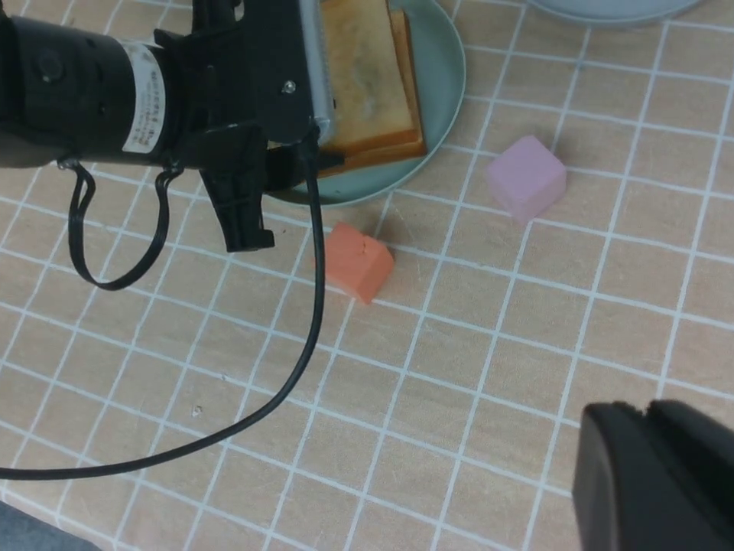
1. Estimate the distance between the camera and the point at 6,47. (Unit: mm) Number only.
258
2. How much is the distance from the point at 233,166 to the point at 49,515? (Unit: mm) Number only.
284
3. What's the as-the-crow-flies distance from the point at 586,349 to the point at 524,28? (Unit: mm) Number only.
235
